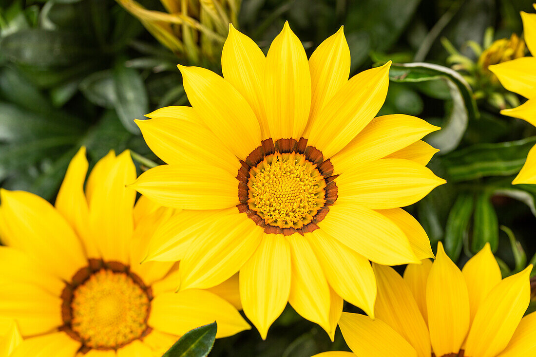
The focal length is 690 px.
[request] How long is the yellow petal at pixel (287, 86), measured along its longest visible side, in meters?
[reply] 0.030
[request] Let's figure out how wide the yellow petal at pixel (287, 86) is. I need it in meters.
[reply] 0.012
